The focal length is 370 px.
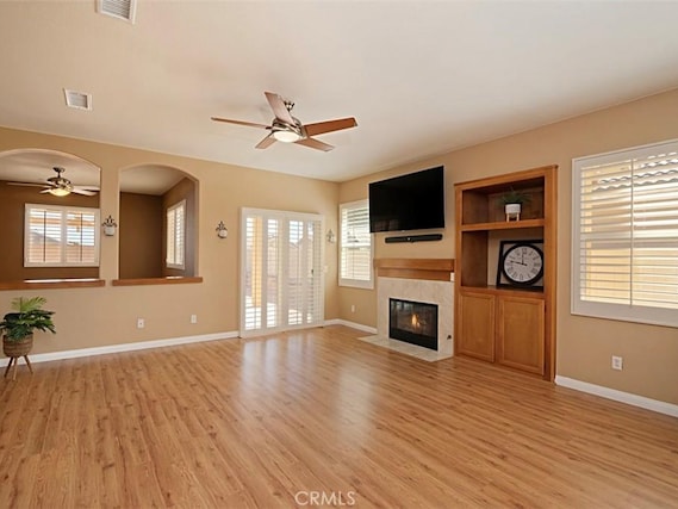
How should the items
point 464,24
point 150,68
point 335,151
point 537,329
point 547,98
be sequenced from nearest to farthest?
point 464,24, point 150,68, point 547,98, point 537,329, point 335,151

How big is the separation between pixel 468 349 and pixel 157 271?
24.6ft

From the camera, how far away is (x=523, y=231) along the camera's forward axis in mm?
4637

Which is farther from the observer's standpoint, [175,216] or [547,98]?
[175,216]

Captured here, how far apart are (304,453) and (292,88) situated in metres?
2.89

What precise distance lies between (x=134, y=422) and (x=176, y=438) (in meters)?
0.50

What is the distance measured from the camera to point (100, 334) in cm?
473

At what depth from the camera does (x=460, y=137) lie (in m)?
4.58

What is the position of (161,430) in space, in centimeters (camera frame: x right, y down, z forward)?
(-136, 135, 273)

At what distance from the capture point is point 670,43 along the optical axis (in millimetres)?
2621

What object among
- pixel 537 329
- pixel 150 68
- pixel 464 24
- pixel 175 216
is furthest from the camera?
pixel 175 216

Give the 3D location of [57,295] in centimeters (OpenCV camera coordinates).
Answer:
(-356, 51, 445)

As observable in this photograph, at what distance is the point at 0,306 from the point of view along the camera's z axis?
13.6 ft

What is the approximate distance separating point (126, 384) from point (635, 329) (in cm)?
494

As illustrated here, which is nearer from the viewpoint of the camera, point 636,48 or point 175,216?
point 636,48

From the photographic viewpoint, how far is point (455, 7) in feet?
7.20

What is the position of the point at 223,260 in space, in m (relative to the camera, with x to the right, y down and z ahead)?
(-1.86, 0.10, 5.76)

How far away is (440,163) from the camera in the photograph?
209 inches

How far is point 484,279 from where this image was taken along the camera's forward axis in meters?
5.10

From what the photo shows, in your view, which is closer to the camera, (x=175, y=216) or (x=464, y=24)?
(x=464, y=24)

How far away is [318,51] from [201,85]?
1138mm

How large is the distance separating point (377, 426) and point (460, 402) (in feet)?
3.19

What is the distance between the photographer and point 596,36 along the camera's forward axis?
8.28ft
